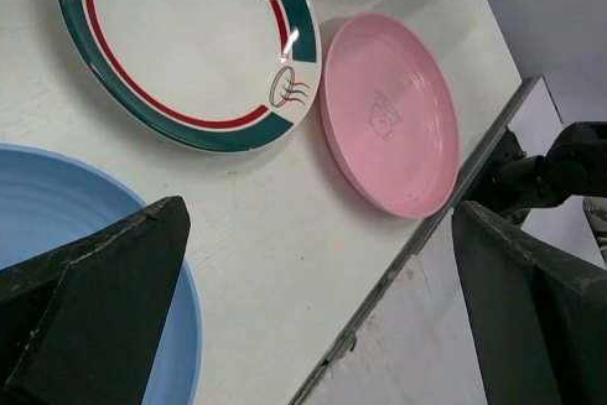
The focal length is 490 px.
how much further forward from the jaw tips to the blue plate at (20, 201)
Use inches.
2.1 in.
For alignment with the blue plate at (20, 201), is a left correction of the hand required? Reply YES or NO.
YES.
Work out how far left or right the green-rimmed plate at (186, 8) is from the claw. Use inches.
Left 3.9 in.
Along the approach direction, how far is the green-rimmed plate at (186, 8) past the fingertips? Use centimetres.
21.2 cm.
